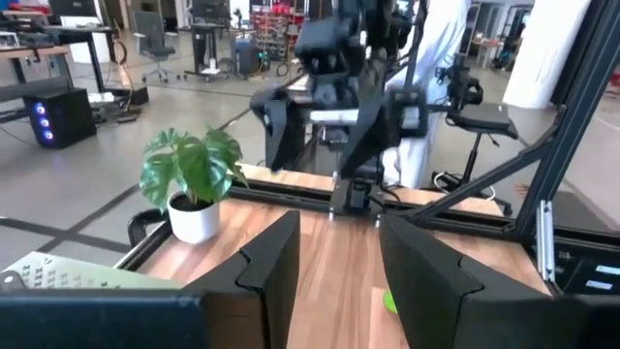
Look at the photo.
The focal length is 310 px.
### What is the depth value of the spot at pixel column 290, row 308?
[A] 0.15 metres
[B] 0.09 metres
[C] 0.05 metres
B

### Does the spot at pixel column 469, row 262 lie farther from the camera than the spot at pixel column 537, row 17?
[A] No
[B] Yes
A

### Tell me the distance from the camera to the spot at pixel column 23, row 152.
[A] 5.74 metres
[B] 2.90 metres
B

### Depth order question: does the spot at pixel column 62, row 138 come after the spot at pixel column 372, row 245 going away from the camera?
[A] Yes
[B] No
A

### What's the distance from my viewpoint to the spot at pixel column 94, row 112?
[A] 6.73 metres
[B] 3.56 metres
B

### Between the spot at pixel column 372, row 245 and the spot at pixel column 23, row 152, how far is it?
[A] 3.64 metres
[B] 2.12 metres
A

